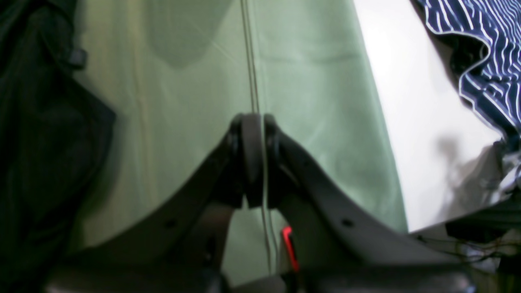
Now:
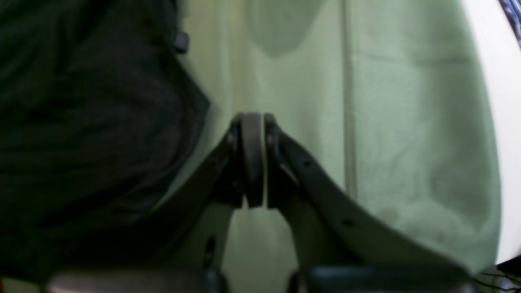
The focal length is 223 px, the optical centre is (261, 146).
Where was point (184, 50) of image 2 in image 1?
[81, 66]
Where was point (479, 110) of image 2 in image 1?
[370, 100]
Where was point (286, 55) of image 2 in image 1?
[191, 64]
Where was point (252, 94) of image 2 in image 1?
[159, 103]
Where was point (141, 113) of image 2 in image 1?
[38, 134]
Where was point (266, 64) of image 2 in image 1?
[171, 74]
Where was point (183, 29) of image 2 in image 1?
[80, 46]
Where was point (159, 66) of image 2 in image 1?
[56, 84]
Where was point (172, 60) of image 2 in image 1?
[67, 76]
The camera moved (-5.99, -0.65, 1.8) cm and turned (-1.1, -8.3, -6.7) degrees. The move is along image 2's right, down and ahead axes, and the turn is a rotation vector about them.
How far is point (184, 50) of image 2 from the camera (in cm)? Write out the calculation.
Match in image 1: (81, 66)
Lens distortion: small
Corrected for the turn = (81, 66) rotated by (1.1, 8.3, 6.7) degrees = (137, 52)
Parallax in x = 137 − 184 = -47 px
Pixels from centre = 137 − 261 = -124 px
Depth = (focal length × move right − pixels from centre × move ahead) / parallax = (223 × (-5.99) − (-124) × 1.8) / (-47) = (-1335.77 − (-223.2)) / (-47) = -1112.57 / (-47) = 23.7 cm
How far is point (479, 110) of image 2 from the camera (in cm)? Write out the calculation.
Match in image 1: (370, 100)
Lens distortion: small
Corrected for the turn = (370, 100) rotated by (1.1, 8.3, 6.7) degrees = (419, 107)
Parallax in x = 419 − 479 = -60 px
Pixels from centre = 419 − 261 = 158 px
Depth = (focal length × move right − pixels from centre × move ahead) / parallax = (223 × (-5.99) − 158 × 1.8) / (-60) = (-1335.77 − 284.4) / (-60) = -1620.17 / (-60) = 27.0 cm
